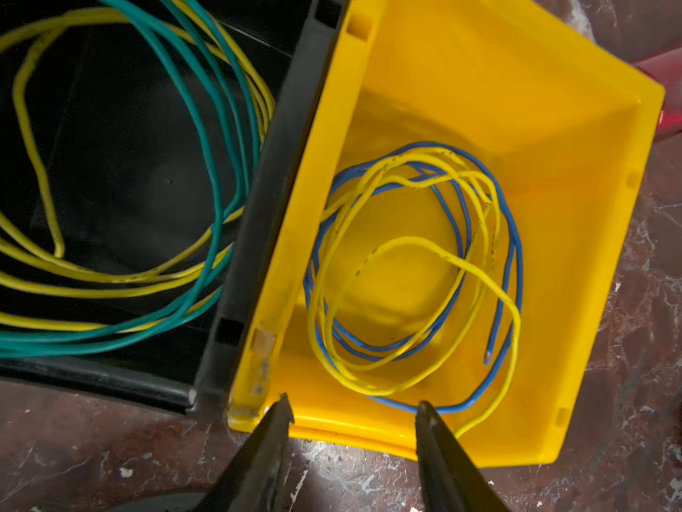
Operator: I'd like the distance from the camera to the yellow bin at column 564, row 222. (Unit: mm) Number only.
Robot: 126
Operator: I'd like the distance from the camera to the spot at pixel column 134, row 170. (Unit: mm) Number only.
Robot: 143
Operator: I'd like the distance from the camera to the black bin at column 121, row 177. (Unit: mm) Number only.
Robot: 142
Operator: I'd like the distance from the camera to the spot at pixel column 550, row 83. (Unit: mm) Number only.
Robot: 108
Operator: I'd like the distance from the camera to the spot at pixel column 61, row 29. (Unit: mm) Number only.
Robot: 116
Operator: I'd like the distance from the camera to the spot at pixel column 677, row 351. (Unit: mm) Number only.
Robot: 216
